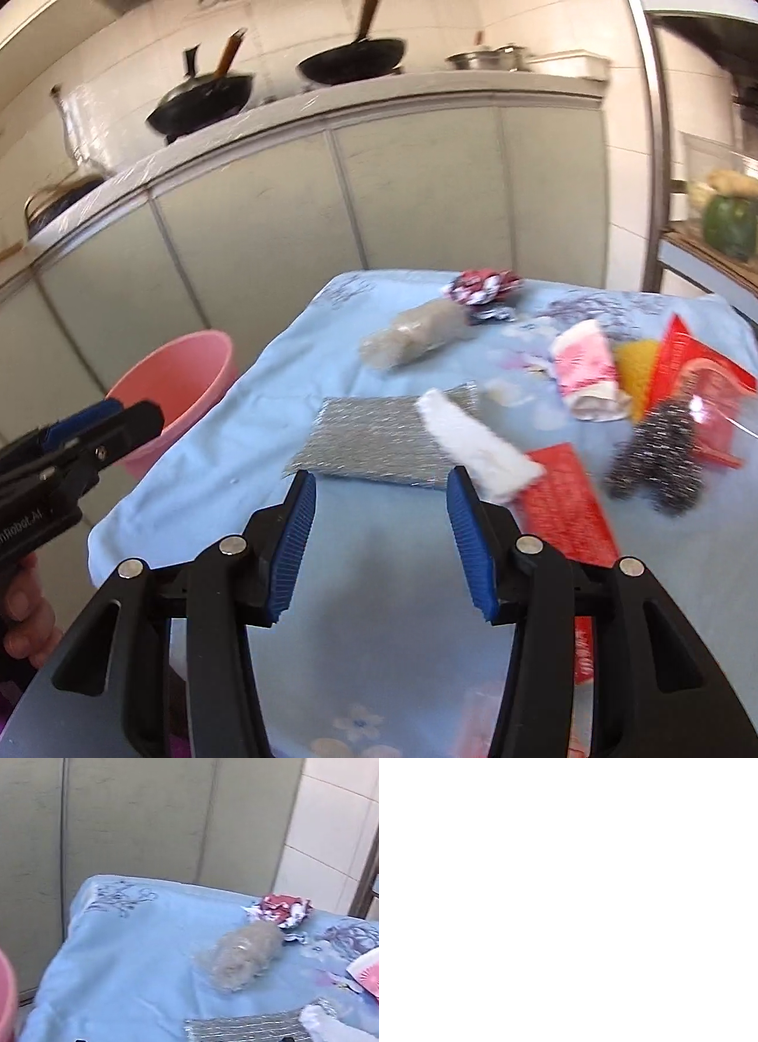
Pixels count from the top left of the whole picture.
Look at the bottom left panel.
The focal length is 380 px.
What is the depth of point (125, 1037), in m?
0.27
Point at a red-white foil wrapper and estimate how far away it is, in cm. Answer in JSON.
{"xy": [281, 913], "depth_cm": 38.8}
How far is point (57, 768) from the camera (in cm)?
62.0
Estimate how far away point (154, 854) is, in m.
0.89
